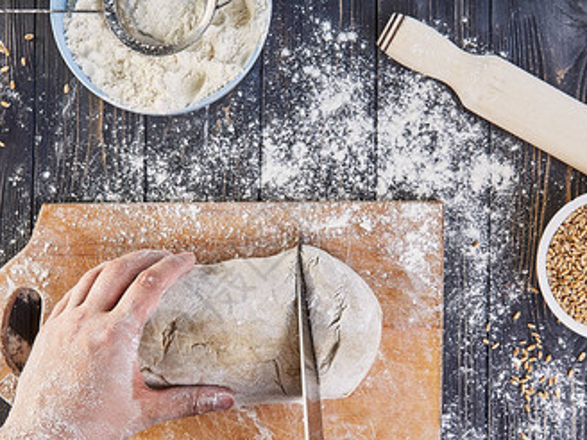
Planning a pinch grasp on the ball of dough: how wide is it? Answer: Approx. 119 mm
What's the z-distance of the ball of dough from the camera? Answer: Approx. 812 mm
